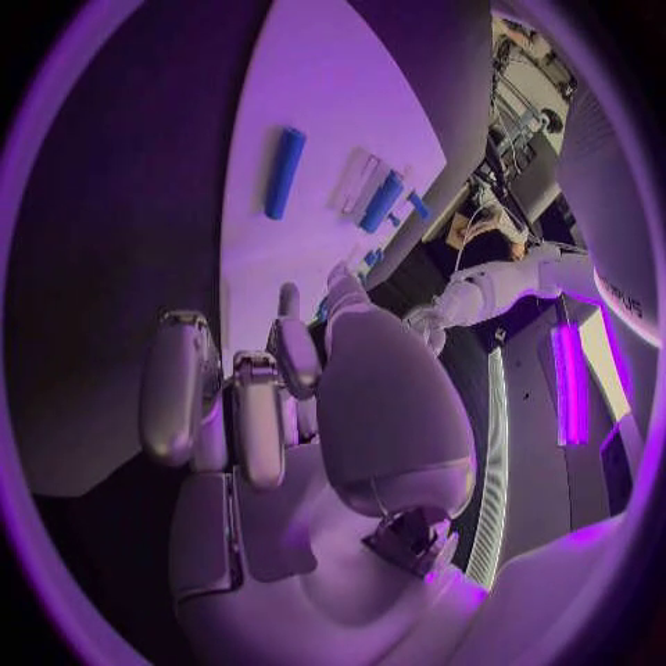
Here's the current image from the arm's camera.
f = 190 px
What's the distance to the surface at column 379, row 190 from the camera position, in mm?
Approximately 169 mm
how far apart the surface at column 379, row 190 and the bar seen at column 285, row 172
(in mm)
Approximately 118 mm
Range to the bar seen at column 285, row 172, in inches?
Approximately 3.6 in
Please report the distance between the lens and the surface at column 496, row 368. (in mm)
Approximately 2337 mm
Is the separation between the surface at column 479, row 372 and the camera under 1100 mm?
No
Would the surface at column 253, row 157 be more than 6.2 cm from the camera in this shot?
Yes
